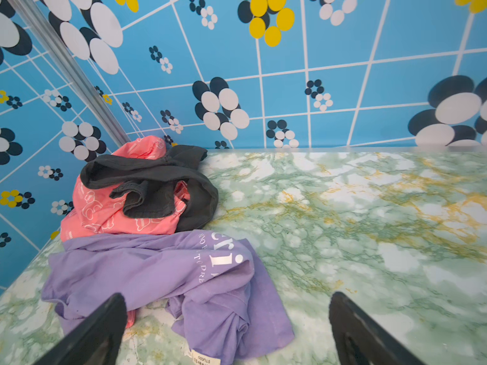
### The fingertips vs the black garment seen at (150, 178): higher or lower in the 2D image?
lower

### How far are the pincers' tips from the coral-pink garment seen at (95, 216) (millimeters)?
415 millimeters

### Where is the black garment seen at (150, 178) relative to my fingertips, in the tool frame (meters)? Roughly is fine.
left: 0.15 meters, down: 0.10 meters, forward: 0.33 meters

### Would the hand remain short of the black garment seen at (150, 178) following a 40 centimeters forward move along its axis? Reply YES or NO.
NO

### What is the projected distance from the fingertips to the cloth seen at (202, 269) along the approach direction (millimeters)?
143 millimeters

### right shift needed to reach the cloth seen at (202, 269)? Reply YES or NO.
NO

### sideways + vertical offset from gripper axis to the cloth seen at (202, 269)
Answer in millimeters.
left: 27 millimeters, down: 137 millimeters

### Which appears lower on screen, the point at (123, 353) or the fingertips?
the point at (123, 353)

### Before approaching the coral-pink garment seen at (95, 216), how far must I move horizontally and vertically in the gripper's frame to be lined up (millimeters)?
left: 254 millimeters, down: 157 millimeters

